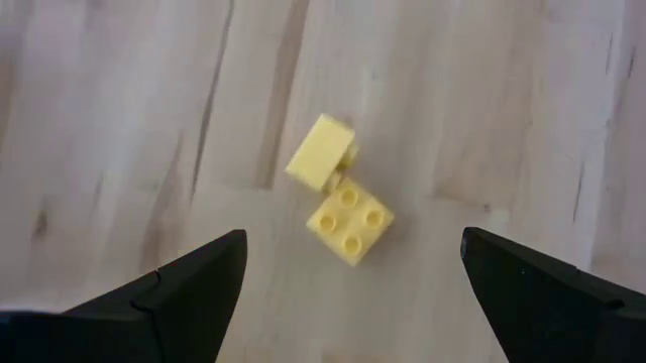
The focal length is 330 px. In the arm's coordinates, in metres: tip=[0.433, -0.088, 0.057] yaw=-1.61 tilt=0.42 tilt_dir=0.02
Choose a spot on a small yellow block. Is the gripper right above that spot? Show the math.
Small yellow block: at (350, 220)
Going straight down, the gripper lands at: (349, 231)
Error right in the image ≈ 0.001 m
Error up in the image ≈ 0.006 m
Image right, in the arm's axes = (cos(yaw), sin(yaw)) = (cos(-1.61), sin(-1.61)) = (-0.039, -0.999)
Image up, in the arm's axes = (-sin(yaw), cos(yaw)) = (0.999, -0.039)
Move = error right × image right + error up × image up = 0.001 × (-0.039, -0.999) + 0.006 × (0.999, -0.039) = (0.006, -0.001) m
New position = tip + move = (0.433, -0.088) + (0.006, -0.001) = (0.439, -0.089) m
Length of the move = √(0.006² + (-0.001)²) = 0.006 m
Lined up (within 0.02 m)? 0.006 < 0.02, so yes
